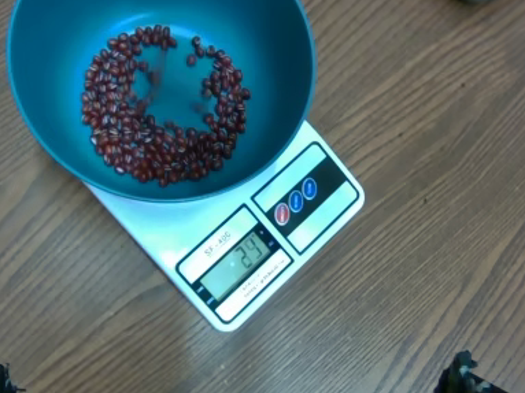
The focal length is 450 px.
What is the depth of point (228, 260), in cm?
31.3
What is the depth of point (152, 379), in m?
0.31
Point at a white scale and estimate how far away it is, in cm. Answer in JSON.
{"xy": [228, 243], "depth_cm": 31.3}
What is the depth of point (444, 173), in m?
0.37
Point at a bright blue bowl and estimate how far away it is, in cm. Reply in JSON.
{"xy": [247, 18], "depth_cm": 29.4}
